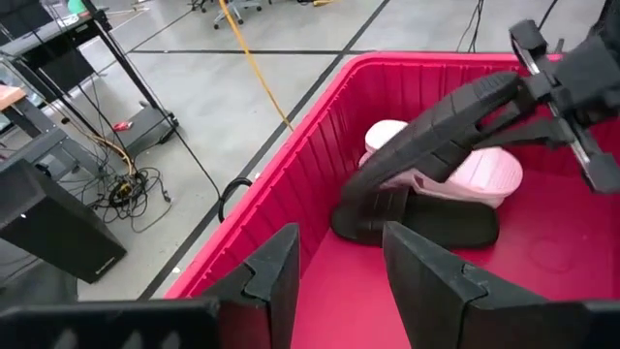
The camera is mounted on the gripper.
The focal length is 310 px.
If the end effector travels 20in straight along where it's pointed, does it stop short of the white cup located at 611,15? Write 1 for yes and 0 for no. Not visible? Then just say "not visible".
not visible

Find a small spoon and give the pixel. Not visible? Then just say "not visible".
not visible

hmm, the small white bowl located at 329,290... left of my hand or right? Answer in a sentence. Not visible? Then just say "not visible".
not visible

